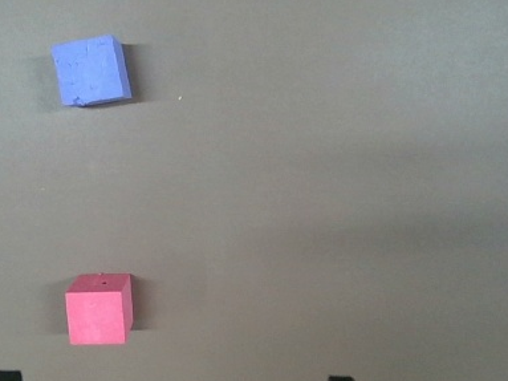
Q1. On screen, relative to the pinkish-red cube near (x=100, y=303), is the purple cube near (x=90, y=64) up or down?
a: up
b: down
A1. a: up

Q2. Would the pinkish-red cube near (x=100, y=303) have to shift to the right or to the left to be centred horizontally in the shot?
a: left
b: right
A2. b: right

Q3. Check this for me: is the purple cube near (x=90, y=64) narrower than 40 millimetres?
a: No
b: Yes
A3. a: No

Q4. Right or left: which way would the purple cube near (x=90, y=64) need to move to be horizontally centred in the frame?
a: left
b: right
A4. b: right

